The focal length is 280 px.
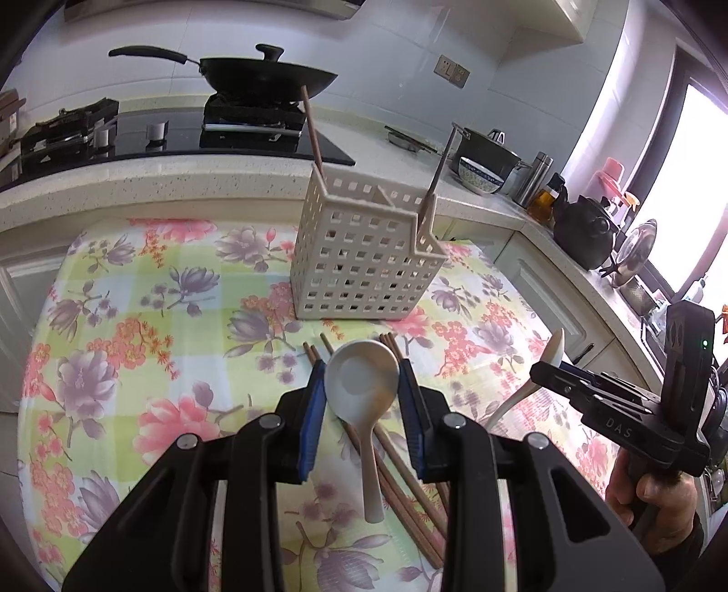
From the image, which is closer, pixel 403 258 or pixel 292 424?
pixel 292 424

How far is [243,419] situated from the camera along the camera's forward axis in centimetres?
20.4

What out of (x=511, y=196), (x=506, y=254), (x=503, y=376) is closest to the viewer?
(x=503, y=376)

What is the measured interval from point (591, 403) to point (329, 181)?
295 millimetres

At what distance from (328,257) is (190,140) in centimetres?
34.7

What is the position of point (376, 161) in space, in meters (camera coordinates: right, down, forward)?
(0.030, -0.287, 0.536)

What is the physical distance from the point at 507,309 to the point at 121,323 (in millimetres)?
585

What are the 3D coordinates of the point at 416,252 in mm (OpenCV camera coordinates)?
(52, -45, 267)

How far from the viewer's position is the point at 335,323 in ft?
1.03

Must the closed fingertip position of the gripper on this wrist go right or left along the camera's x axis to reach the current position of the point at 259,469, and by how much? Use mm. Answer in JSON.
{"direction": "left", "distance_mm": 25}

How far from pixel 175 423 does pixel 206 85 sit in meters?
0.89

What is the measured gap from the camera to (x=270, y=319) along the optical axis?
288 mm

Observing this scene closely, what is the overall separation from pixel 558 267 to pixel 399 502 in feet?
2.43

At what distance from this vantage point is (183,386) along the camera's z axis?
20.1 cm

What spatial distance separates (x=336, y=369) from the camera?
0.400 ft

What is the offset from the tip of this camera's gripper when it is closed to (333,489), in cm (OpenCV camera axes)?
(-2.3, 11.6, 5.5)

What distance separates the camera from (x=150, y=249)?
0.956ft

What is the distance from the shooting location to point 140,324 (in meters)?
0.22

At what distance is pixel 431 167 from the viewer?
0.70m

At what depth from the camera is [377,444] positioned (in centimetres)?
22.6

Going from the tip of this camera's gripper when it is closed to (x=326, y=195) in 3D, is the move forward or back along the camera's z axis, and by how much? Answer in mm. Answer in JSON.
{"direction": "forward", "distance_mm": 72}

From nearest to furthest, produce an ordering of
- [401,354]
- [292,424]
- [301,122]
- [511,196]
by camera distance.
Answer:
[292,424]
[401,354]
[301,122]
[511,196]

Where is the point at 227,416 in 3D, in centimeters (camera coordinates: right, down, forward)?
(-11.2, 9.7, 20.0)

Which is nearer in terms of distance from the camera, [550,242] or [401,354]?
[401,354]

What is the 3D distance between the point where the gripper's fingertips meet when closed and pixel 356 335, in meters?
0.18

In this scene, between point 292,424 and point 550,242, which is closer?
point 292,424

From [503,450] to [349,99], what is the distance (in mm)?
1049
